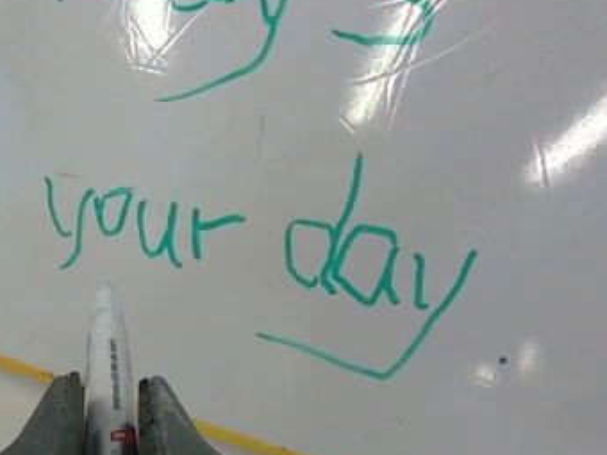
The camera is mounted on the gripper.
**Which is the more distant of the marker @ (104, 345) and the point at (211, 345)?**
Farther: the point at (211, 345)

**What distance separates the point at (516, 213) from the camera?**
0.317 m.

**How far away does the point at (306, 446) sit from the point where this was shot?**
0.350 m from the camera.

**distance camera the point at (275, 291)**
I'd say 0.339 m.

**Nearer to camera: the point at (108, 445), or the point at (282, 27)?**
Going with the point at (108, 445).

